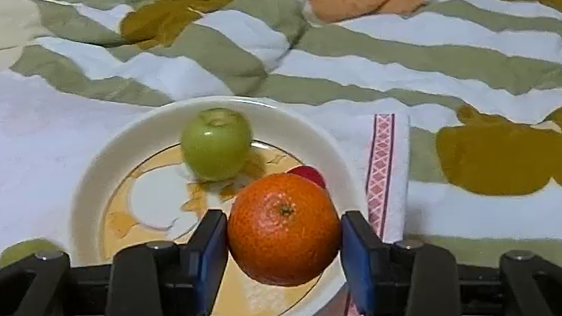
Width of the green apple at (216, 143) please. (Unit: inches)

2.0

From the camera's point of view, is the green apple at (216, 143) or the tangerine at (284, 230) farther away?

green apple

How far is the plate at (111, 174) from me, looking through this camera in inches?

14.2

